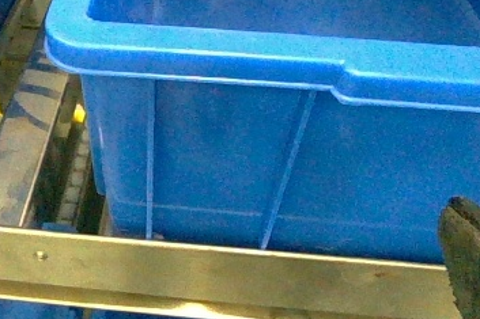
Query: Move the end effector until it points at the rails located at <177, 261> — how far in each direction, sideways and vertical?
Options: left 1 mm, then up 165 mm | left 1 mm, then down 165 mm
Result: left 1 mm, then down 165 mm
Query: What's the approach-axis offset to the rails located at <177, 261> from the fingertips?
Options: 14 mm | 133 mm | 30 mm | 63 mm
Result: 133 mm
